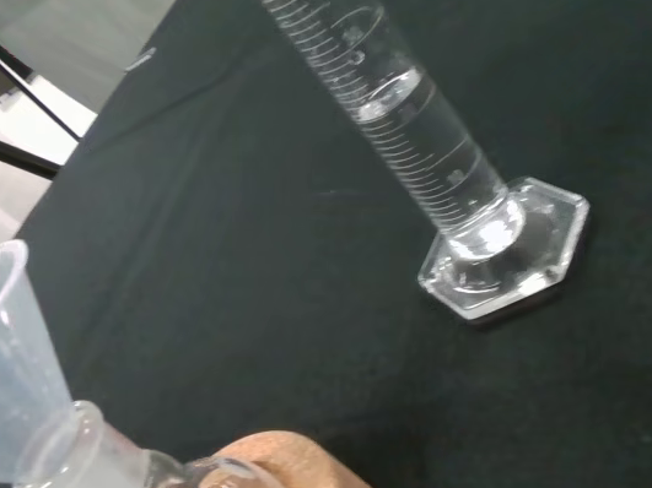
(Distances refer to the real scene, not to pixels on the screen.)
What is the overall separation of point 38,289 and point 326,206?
0.870 ft

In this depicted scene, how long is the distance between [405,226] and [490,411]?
0.106m

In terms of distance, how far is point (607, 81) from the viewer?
296mm

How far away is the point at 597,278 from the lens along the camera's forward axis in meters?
0.233

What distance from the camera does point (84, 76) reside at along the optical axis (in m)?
2.141

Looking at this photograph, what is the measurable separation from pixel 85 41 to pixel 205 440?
1954mm

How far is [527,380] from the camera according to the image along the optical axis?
0.223 metres

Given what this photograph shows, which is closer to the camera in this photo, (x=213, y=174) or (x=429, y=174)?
(x=429, y=174)

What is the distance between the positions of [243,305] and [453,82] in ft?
0.487

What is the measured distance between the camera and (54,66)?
2.131 m

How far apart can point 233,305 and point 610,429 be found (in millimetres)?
196

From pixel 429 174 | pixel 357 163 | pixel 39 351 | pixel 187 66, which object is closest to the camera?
pixel 39 351

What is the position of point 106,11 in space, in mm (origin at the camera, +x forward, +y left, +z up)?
(1962, 571, 606)

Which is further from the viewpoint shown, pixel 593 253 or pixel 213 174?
pixel 213 174

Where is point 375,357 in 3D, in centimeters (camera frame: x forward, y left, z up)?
(26.9, -1.8, -4.1)

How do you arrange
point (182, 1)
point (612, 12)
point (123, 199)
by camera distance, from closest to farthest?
point (612, 12) → point (123, 199) → point (182, 1)

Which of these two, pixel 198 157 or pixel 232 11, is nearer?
pixel 198 157

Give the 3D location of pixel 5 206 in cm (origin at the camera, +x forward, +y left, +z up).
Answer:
(285.6, 121.8, 14.2)

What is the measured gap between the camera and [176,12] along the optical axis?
2.801 feet

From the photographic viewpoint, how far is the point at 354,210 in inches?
13.56

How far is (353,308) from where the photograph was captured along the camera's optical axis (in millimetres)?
295

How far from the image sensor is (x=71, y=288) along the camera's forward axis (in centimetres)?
49.1
